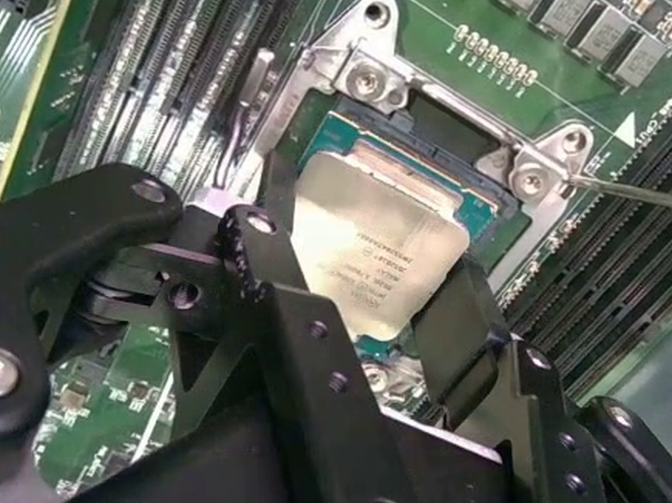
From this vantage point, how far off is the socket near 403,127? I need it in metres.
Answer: 0.145 metres
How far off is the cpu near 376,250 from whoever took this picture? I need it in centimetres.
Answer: 14.8 centimetres
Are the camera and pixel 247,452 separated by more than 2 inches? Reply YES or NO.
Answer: YES
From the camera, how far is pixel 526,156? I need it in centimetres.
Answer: 14.6 centimetres
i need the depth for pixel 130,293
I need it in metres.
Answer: 0.105 metres
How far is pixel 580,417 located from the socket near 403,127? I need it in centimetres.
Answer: 7.4 centimetres
